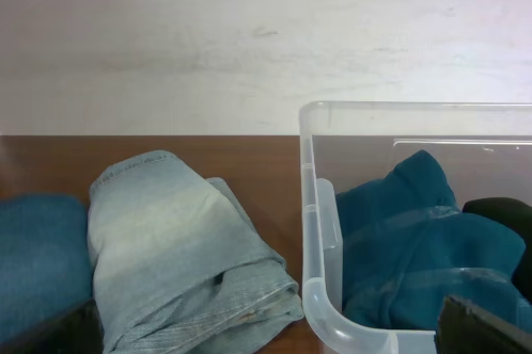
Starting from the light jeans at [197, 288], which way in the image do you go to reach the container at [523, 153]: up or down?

up

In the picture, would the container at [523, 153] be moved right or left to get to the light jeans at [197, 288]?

left

